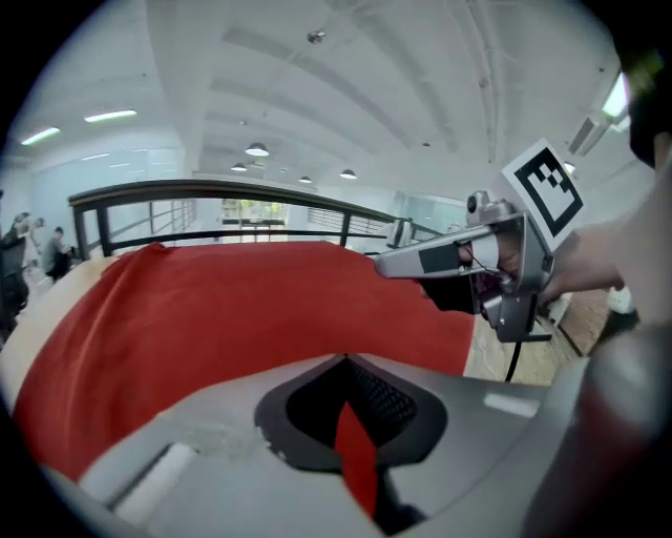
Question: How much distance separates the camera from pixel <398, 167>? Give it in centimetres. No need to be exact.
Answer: ~478 cm

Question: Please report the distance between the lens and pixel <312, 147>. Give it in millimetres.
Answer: ~4922 mm

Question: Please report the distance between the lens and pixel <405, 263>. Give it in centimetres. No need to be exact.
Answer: ~14 cm

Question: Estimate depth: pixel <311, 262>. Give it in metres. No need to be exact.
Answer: ~0.55 m

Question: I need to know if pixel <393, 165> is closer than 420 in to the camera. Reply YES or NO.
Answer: YES

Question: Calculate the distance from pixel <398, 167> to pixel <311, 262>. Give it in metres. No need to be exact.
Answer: ~6.04 m

